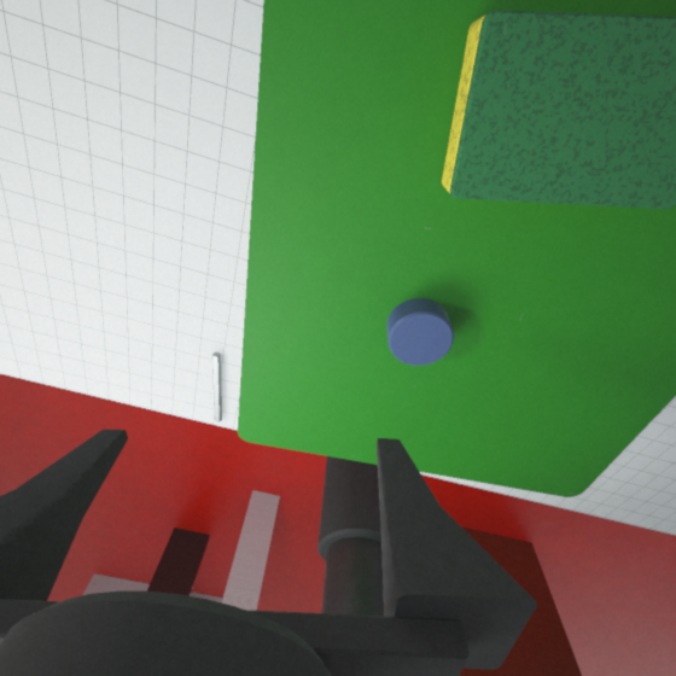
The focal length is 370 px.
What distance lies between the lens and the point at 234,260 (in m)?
0.245

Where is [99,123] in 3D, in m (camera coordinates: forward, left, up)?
(0.205, 0.132, 0.119)

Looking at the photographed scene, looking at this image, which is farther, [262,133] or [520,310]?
[520,310]

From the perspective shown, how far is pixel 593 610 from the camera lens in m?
1.910

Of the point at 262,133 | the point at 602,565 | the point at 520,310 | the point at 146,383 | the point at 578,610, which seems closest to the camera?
the point at 262,133

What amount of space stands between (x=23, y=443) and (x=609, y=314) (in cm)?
185.6

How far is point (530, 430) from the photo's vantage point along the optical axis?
0.313 metres

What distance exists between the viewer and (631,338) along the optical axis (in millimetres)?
259

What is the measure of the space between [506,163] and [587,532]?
1881mm

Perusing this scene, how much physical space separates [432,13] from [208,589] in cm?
252.0

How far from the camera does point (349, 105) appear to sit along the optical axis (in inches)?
7.56

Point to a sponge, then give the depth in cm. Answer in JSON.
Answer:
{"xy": [566, 110], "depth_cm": 16.4}

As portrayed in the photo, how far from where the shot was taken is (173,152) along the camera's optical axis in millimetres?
211

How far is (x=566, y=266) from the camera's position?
233 millimetres

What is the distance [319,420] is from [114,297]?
18.5 centimetres

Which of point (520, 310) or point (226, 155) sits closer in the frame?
point (226, 155)

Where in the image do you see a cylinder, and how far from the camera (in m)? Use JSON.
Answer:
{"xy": [419, 332], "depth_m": 0.241}

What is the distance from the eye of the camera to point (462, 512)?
1502mm

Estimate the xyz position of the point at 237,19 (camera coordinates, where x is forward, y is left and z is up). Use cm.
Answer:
(17.7, 4.8, 15.2)
